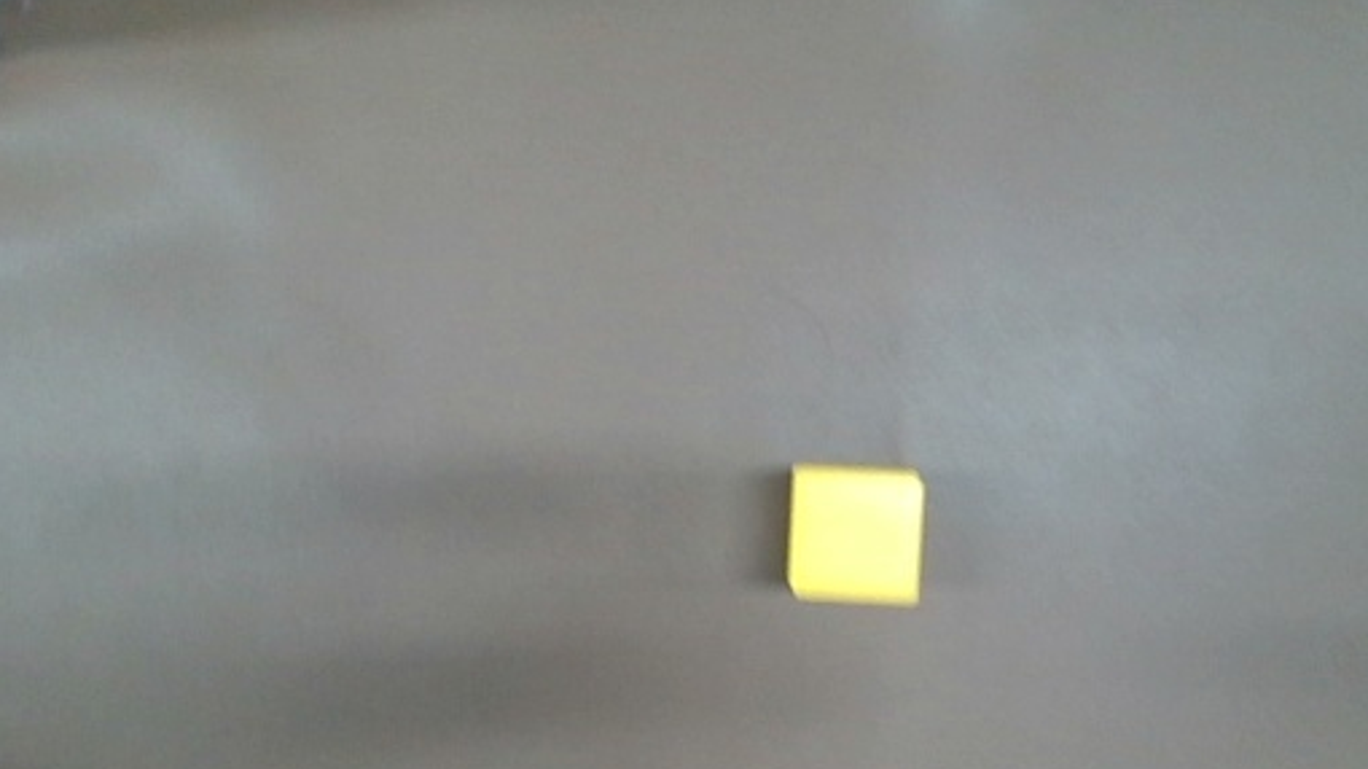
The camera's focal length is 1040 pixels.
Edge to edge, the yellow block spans fifty millimetres.
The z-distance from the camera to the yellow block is four hundred three millimetres.
